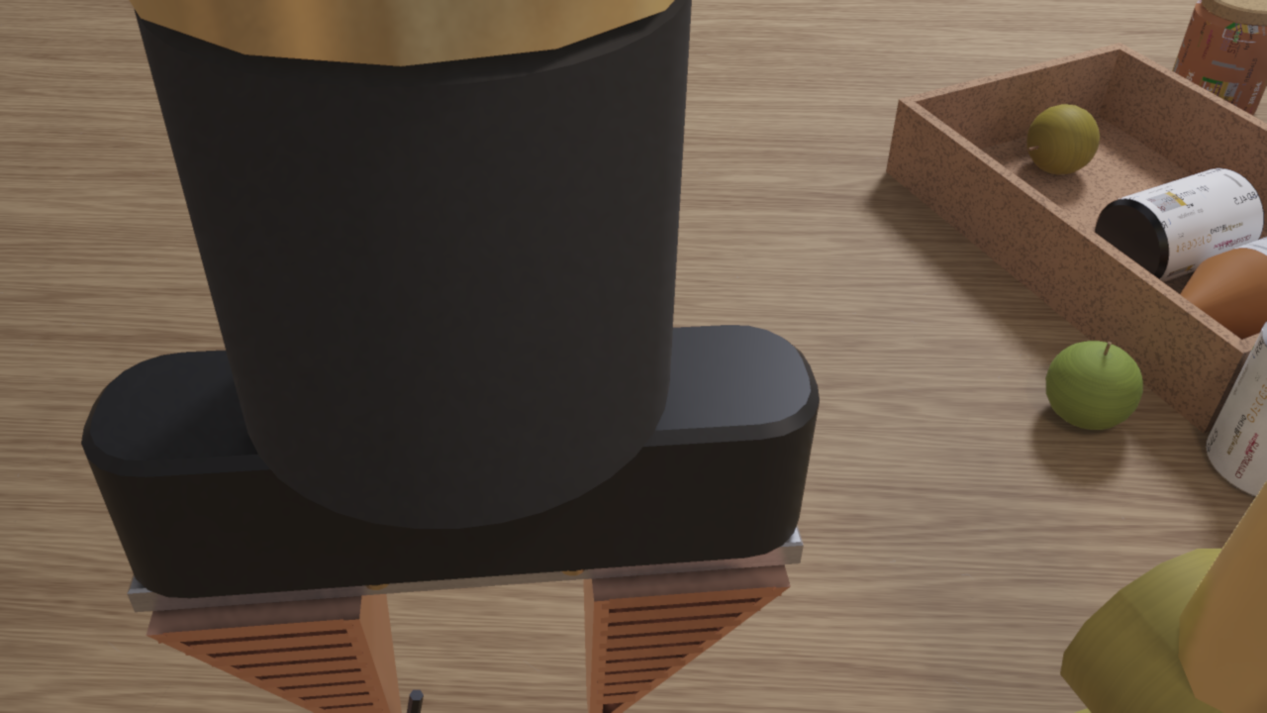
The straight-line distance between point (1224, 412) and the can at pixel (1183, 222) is 183mm.
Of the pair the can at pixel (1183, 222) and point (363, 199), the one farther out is the can at pixel (1183, 222).
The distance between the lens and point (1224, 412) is 722mm.
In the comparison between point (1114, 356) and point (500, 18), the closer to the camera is point (500, 18).
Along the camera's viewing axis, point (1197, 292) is 798mm out.
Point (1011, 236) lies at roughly 887mm from the camera.
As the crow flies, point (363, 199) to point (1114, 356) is 714mm.
